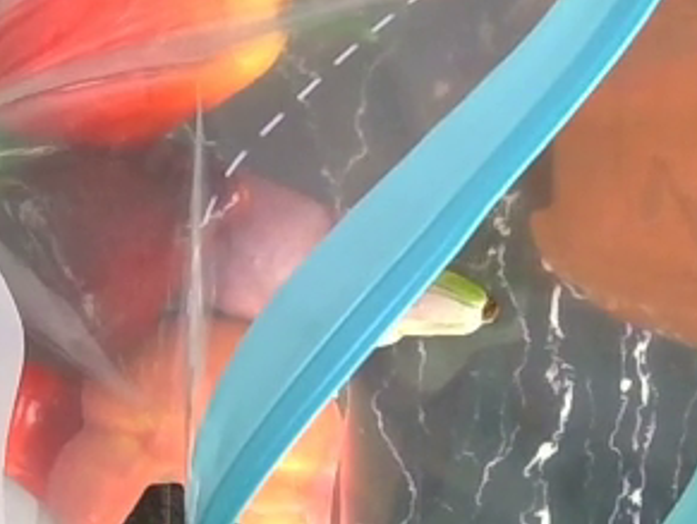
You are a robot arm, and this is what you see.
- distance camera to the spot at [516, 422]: 18.0 inches
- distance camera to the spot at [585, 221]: 16.2 inches
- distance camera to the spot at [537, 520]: 18.9 inches
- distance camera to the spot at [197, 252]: 9.6 inches
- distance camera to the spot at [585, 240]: 16.3 inches
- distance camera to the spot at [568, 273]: 17.1 inches
